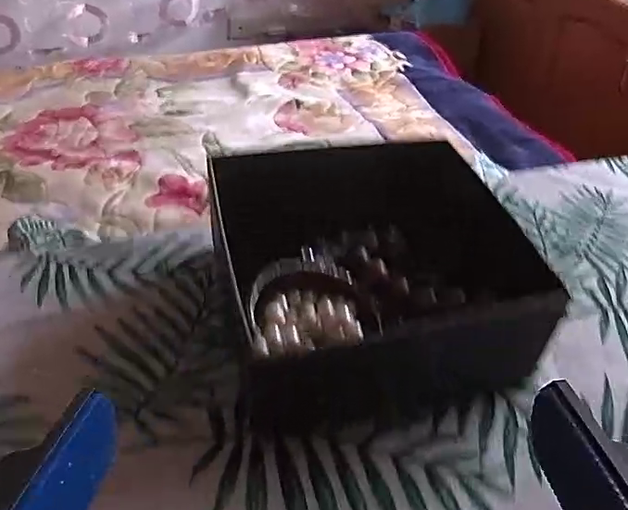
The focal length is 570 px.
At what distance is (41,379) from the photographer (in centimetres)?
22.7

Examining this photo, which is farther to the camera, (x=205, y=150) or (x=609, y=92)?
(x=609, y=92)

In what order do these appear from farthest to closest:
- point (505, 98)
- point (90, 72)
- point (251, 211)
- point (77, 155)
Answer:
1. point (505, 98)
2. point (90, 72)
3. point (77, 155)
4. point (251, 211)

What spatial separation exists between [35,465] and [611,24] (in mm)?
1628

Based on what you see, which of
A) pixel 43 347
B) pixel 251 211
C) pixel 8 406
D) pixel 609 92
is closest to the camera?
pixel 8 406

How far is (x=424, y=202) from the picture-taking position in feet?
0.988

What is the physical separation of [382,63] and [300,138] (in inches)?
17.20

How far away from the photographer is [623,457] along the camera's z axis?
0.265 feet

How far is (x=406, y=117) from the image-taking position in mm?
1099

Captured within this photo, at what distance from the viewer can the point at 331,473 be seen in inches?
8.12

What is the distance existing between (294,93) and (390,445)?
103.0 centimetres

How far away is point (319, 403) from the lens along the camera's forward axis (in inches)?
8.00

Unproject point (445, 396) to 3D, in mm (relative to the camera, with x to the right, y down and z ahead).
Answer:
(54, 59, 226)

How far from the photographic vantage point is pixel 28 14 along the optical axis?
5.342 ft

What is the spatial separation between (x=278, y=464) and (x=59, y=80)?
1184mm

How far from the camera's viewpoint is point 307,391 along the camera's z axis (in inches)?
7.72

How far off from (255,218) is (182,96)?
92.2 cm

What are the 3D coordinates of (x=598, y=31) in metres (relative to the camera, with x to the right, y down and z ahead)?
(0.790, -0.618, 1.351)

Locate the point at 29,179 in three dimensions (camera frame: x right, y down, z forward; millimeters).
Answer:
(-460, -119, 833)

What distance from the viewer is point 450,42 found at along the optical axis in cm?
175.9

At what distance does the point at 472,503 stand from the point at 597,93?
1528 mm

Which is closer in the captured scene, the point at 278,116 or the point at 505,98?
the point at 278,116

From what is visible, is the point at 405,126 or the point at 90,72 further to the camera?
the point at 90,72
